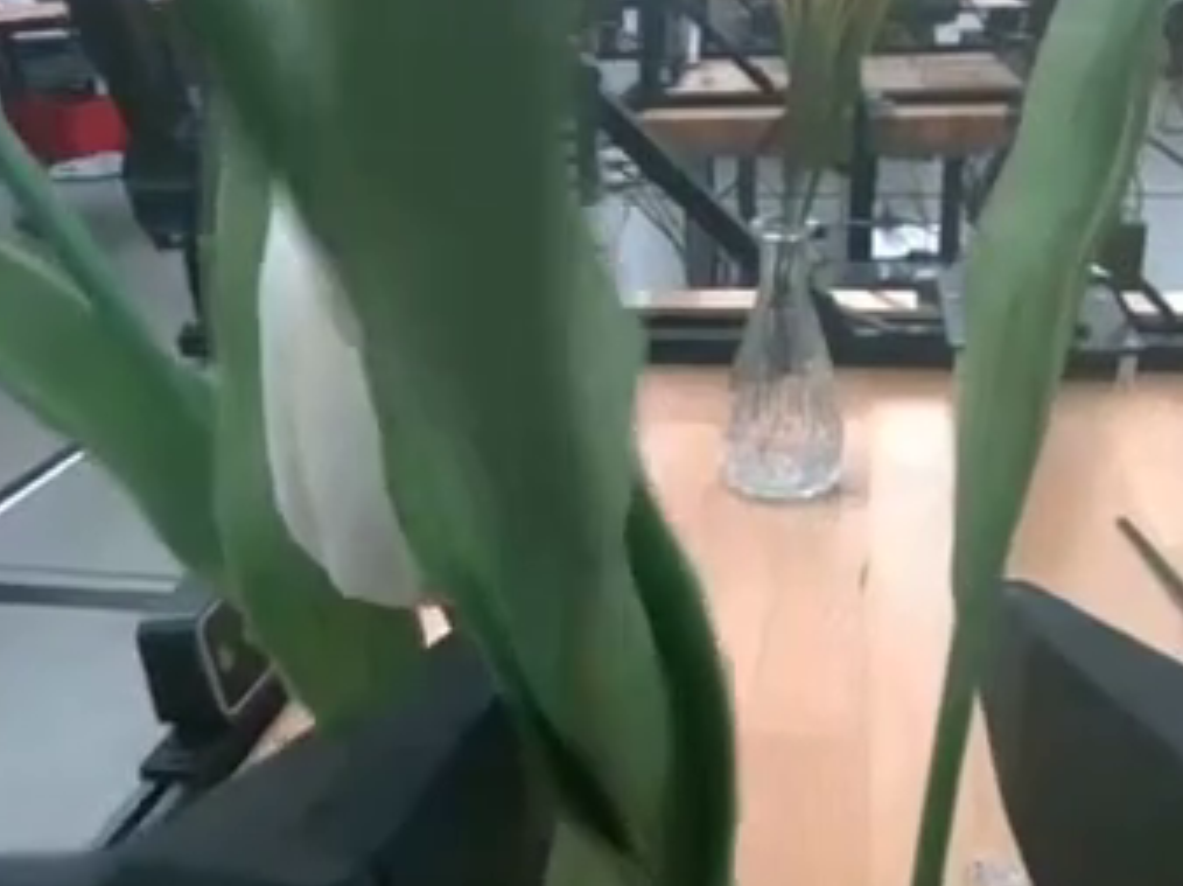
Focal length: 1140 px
Question: If this photo were turned upside down, would the green leaf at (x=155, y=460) show up to the right or left of the vase?
Answer: right

Question: Lowering the maximum range of a depth filter until one of the green leaf or the vase is dropped, which goes first?
Answer: the vase

Question: If the camera panned left, would the green leaf's distance from the centre of the view grow?
Answer: no

